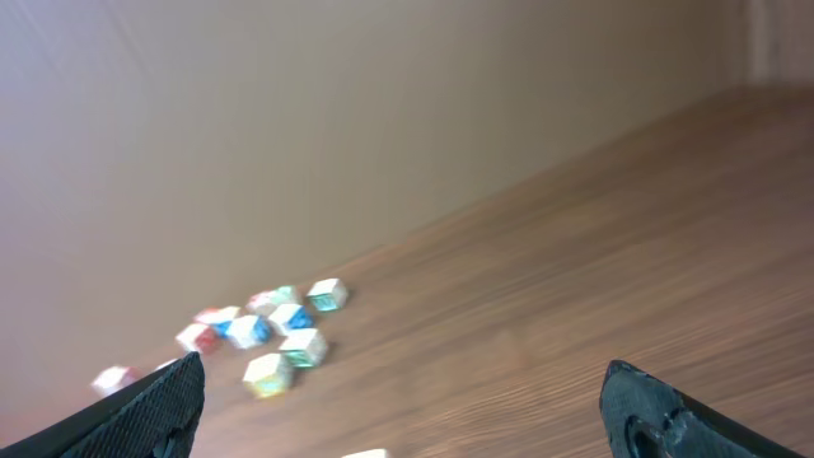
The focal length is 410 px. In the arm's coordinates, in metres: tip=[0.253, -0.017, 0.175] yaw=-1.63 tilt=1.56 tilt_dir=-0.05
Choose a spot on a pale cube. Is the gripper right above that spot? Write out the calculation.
Pale cube: at (328, 293)
Where the gripper would land: below the picture
Gap right in the picture ≈ -0.183 m
Gap up in the picture ≈ 0.371 m
Picture right, in the arm's axes = (cos(yaw), sin(yaw)) = (cos(-1.63), sin(-1.63)) = (-0.059, -0.998)
Picture up, in the arm's axes = (-sin(yaw), cos(yaw)) = (0.998, -0.059)
Move = gap right * picture right + gap up * picture up = -0.183 * (-0.059, -0.998) + 0.371 * (0.998, -0.059) = (0.381, 0.161) m
Target = tip + move = (0.253, -0.017) + (0.381, 0.161) = (0.634, 0.144) m
Length of the move = sqrt(0.381^2 + 0.161^2) = 0.414 m
Lined up (within 0.02 m)? 0.414 >= 0.02, so no
